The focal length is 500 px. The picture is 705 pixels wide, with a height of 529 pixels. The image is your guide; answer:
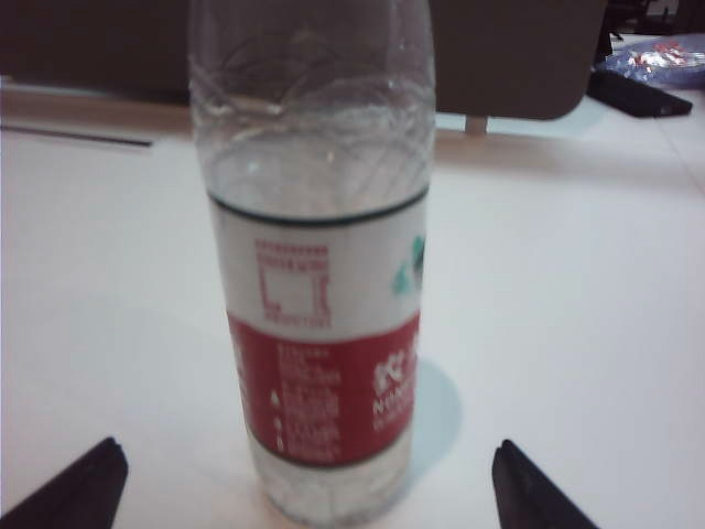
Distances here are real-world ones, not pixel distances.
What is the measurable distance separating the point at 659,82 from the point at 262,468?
2.509 feet

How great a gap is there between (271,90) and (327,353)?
7.0 centimetres

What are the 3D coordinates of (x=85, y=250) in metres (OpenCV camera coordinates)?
(-0.190, -0.008, 0.350)

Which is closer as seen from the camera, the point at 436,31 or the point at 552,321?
the point at 552,321

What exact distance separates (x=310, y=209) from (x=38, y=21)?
64.8 centimetres

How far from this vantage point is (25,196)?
428 mm

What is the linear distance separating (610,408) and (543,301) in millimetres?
81

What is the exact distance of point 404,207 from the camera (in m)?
0.127

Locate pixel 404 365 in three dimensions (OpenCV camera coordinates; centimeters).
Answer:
(1.5, 3.3, 15.9)

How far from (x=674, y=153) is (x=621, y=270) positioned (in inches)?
9.93

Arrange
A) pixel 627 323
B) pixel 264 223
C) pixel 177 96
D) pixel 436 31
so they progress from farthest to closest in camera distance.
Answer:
pixel 177 96, pixel 436 31, pixel 627 323, pixel 264 223

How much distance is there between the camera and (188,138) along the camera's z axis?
0.544 metres

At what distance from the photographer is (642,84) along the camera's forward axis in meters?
0.670

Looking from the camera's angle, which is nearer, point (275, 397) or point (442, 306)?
point (275, 397)

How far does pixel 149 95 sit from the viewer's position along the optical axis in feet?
2.251

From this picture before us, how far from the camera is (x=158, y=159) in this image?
1.620 feet

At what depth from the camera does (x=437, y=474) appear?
0.665 feet

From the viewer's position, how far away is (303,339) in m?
0.137

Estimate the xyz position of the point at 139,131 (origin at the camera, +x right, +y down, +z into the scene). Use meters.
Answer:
(-0.246, -0.147, 0.565)

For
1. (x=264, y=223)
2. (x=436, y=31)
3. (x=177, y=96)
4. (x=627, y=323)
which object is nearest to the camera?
(x=264, y=223)

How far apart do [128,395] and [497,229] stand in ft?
0.869

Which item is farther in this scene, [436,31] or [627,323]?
[436,31]

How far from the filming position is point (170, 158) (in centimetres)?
49.6
